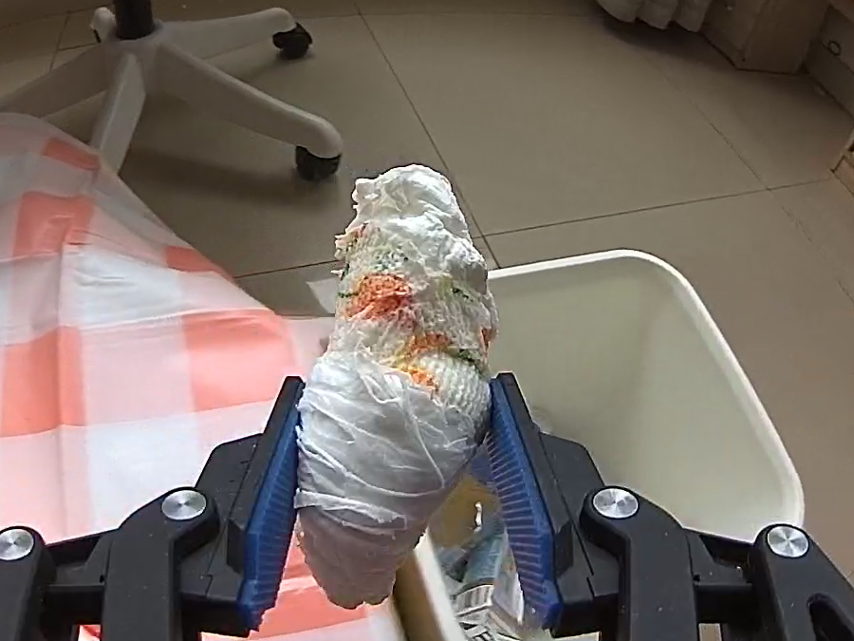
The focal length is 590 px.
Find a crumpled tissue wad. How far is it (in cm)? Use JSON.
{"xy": [400, 382], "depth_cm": 10.4}
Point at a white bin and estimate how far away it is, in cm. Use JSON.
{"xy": [742, 382], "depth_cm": 30.6}
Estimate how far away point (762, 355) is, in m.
0.67
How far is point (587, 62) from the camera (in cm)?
108.3
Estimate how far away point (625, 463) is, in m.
0.42
